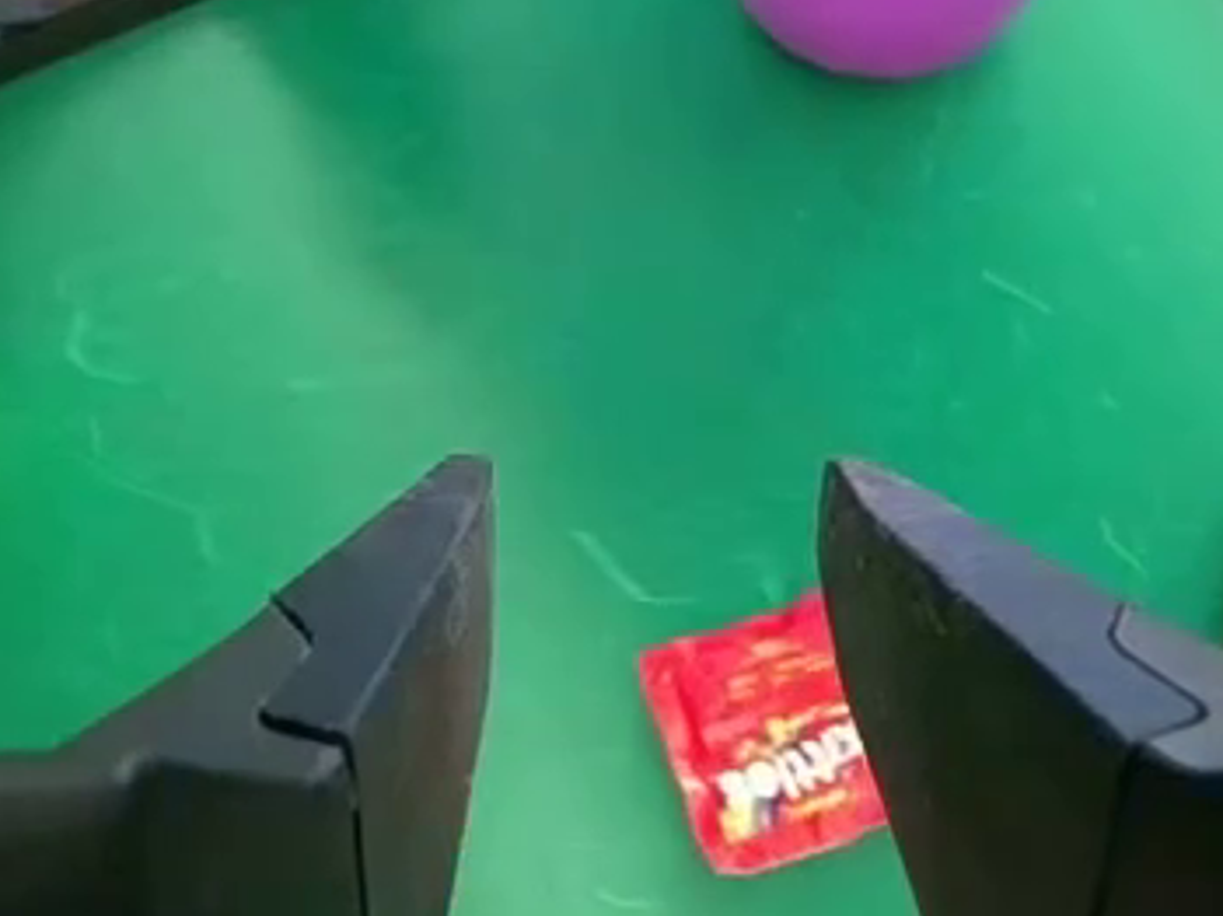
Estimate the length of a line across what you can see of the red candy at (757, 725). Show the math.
Physical size ≈ 7.0 cm
Endpoints: (726, 629), (802, 858)
Size in the image = √((802 − 726)² + (858 − 629)²) = 241 px
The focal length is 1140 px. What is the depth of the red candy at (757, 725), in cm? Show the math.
Distance = focal length × physical size ÷ size in the image = 1140 × 7.0 ÷ 241 = 33.1 cm
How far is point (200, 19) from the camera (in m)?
0.510
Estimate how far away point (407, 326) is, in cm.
43.4
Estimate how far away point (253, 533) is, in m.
0.410
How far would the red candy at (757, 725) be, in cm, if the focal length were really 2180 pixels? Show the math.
Distance = focal length × physical size ÷ size in the image = 2180 × 7.0 ÷ 241 = 63.3 cm
